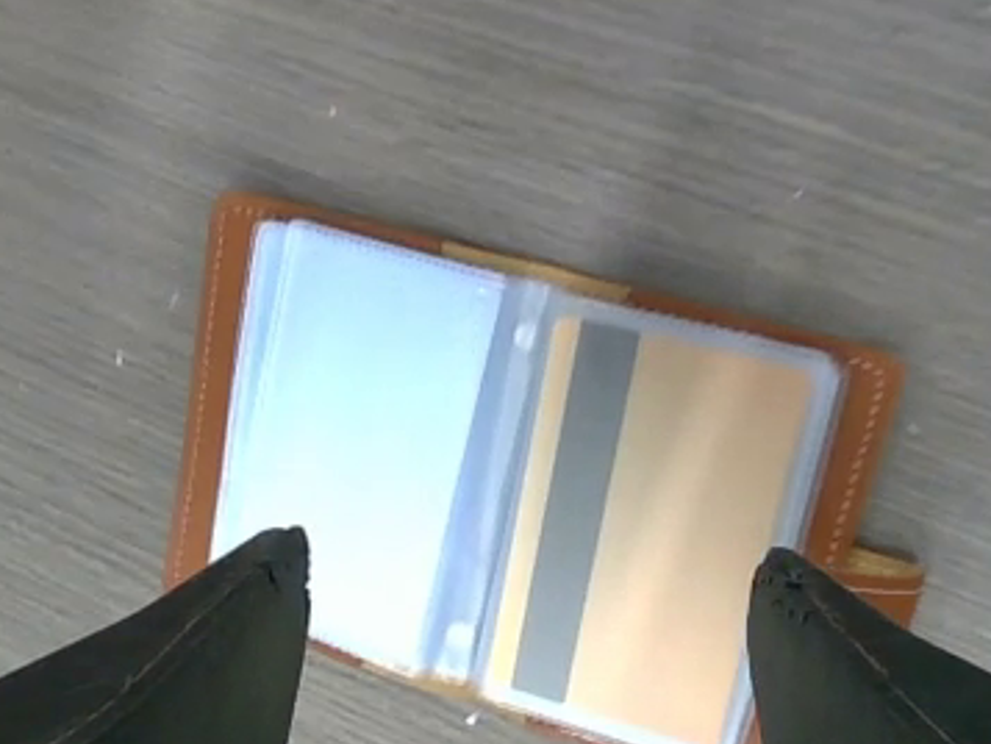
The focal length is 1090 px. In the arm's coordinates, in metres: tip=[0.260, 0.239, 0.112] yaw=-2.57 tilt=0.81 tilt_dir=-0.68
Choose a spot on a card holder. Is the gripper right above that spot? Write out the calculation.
Card holder: at (542, 465)
Spot straight below the gripper: (654, 476)
Offset right in the image ≈ -0.025 m
Offset up in the image ≈ 0.002 m
Image right, in the arm's axes = (cos(yaw), sin(yaw)) = (cos(-2.57), sin(-2.57)) = (-0.841, -0.541)
Image up, in the arm's axes = (-sin(yaw), cos(yaw)) = (0.541, -0.841)
Move = offset right × image right + offset up × image up = -0.025 × (-0.841, -0.541) + 0.002 × (0.541, -0.841) = (0.022, 0.012) m
Goal = tip + move = (0.260, 0.239) + (0.022, 0.012) = (0.282, 0.251) m
Distance to move = √(0.022² + 0.012²) = 0.025 m
Lined up (within 0.02 m)? 0.025 ≥ 0.02, so no
